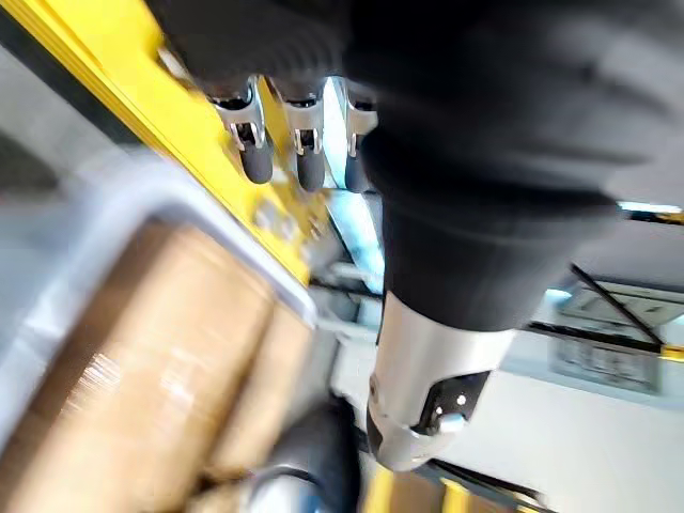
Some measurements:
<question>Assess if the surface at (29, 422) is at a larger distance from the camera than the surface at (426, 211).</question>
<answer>Yes</answer>
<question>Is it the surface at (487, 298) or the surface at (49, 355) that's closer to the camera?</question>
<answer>surface at (487, 298)</answer>
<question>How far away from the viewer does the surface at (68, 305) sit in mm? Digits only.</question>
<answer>154</answer>
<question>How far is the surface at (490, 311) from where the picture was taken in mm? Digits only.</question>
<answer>71</answer>
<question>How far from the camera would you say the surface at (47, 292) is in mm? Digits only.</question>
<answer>149</answer>
